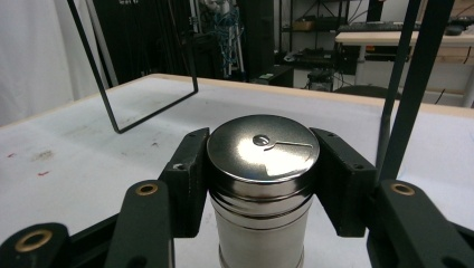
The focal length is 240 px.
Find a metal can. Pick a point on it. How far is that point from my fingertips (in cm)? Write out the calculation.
Where the fingertips would meet: pixel (256, 147), depth: about 11.2 cm
Metal can: pixel (263, 184), depth: about 7.2 cm
Forward = object depth - fingertip depth = 7.2 - 11.2 = -4.0 cm
Right of the fingertips: about -0.1 cm
Down from the fingertips: about 0.9 cm
Total distance = sqrt(forward^2 + right^2 + down^2) = sqrt((-4.0)^2 + (-0.1)^2 + 0.9^2) = 4.1 cm
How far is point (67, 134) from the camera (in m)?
0.394
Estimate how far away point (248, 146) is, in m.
0.088
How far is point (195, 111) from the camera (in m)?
0.438
